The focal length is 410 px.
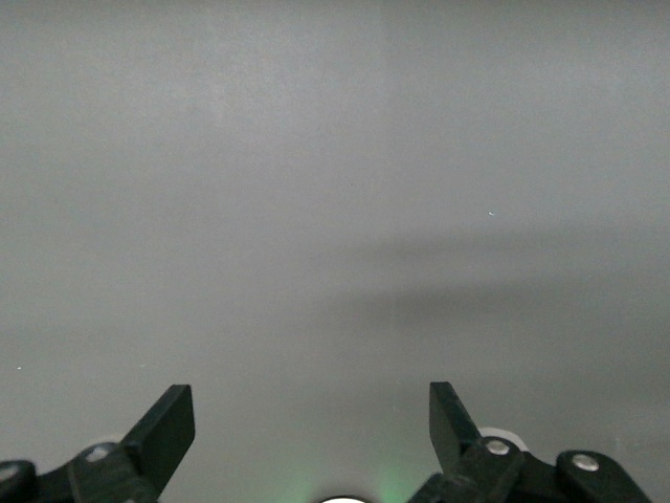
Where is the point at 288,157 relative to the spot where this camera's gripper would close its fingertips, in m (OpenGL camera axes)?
(-0.055, 0.191, -0.369)

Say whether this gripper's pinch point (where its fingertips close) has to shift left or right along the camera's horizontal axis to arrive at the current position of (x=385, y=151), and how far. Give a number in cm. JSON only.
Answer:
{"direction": "right", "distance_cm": 7.3}

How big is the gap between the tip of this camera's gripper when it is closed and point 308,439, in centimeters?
53.4

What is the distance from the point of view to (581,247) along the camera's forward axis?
1.855 feet

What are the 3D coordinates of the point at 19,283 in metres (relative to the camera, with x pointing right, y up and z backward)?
(-0.457, -0.039, -0.576)

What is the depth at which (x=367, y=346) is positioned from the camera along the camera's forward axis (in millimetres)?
603

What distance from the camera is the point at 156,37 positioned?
0.496 metres

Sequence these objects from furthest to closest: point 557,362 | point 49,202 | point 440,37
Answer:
point 557,362, point 49,202, point 440,37

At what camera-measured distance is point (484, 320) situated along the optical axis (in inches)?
23.33

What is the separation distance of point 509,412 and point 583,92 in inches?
18.54

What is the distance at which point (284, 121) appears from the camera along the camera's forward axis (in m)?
0.522

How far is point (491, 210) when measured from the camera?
552 millimetres

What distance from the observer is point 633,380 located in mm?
619

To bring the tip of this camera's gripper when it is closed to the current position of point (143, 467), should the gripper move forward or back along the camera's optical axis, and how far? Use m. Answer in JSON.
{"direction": "back", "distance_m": 0.049}

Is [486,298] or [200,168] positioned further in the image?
[486,298]

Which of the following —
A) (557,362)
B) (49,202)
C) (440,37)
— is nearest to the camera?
(440,37)

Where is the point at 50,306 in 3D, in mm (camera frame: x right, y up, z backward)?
(-419, -73, -586)

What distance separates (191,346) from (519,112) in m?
0.560

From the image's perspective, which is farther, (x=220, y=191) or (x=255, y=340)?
(x=255, y=340)

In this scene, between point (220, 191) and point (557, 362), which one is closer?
point (220, 191)

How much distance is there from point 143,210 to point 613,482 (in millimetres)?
576

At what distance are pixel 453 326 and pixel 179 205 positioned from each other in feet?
1.390

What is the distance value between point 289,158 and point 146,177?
19.4 centimetres

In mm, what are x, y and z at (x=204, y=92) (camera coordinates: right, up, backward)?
(-170, 207, -513)

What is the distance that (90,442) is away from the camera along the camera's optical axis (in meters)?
0.645

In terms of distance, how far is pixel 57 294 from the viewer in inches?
22.88

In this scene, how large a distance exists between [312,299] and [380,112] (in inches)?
10.62
